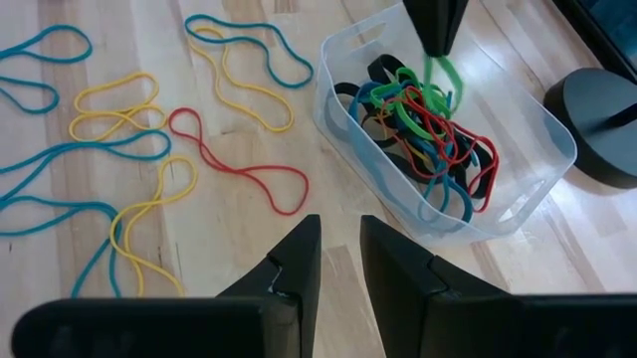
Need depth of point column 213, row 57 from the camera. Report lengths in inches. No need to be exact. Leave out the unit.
13
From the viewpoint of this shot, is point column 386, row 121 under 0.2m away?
No
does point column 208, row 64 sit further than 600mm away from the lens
No
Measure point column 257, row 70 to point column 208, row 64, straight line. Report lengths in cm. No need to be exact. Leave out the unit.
5
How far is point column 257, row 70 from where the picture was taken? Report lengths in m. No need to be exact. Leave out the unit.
0.32
